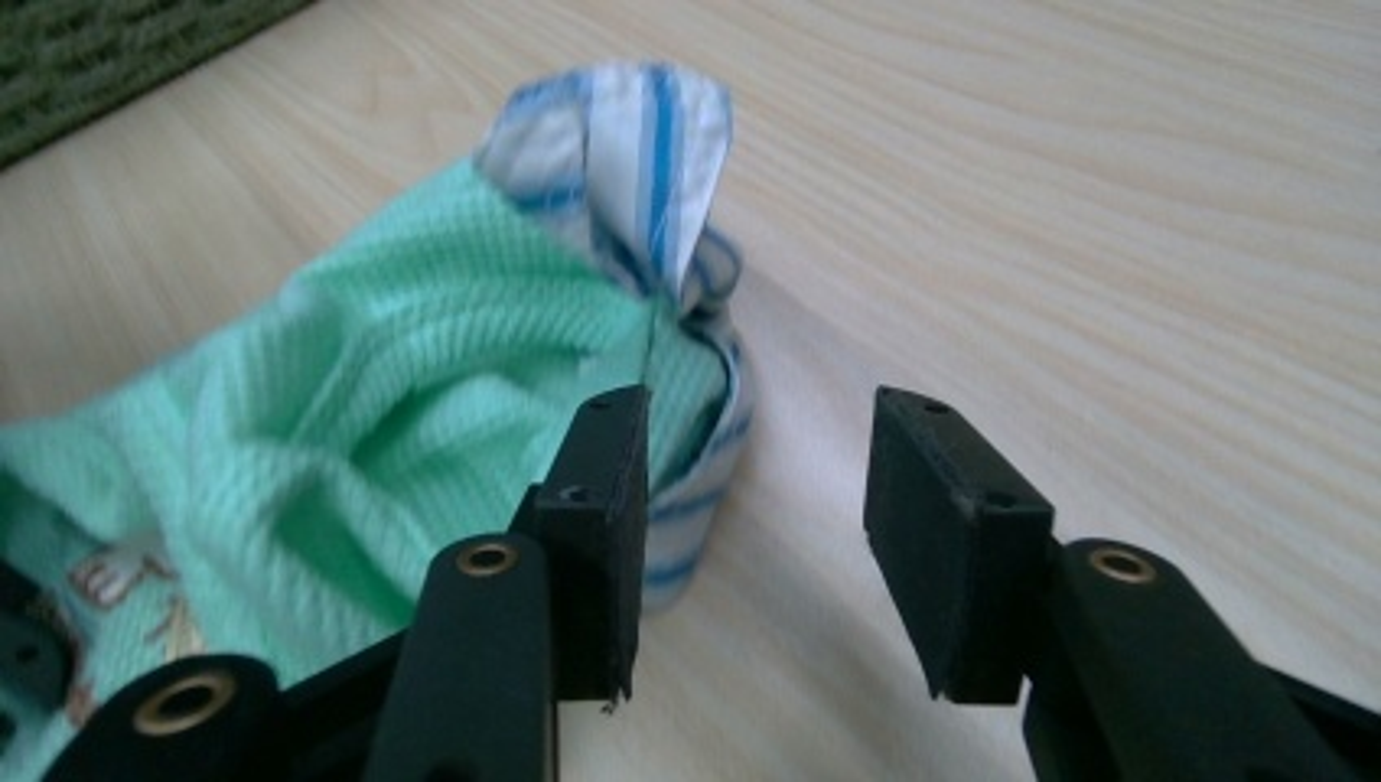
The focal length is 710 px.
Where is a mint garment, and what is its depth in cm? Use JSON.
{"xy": [337, 408], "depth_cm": 12.4}
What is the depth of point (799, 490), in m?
0.145
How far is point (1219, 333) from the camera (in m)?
0.148
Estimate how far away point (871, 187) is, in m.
0.187
